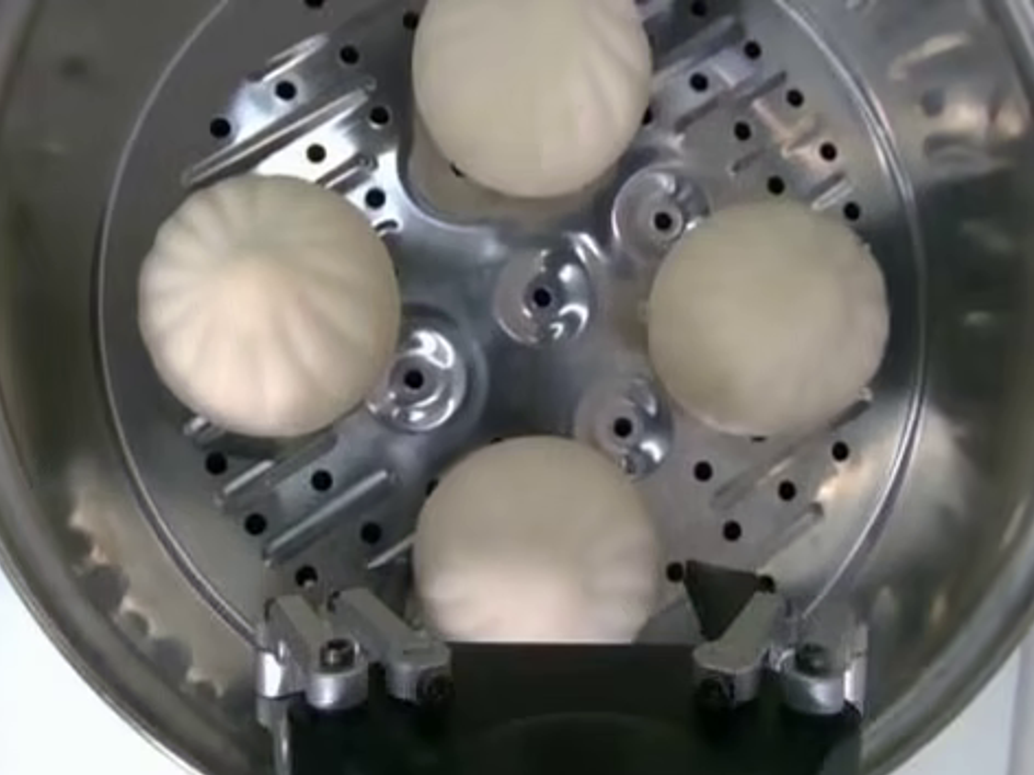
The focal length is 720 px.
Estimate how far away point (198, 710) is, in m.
0.16
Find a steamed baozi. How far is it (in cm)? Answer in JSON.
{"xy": [535, 539], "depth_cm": 22.0}
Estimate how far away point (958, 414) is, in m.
0.23
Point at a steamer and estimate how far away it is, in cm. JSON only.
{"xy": [51, 548], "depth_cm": 16.0}
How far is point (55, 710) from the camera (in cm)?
35.6
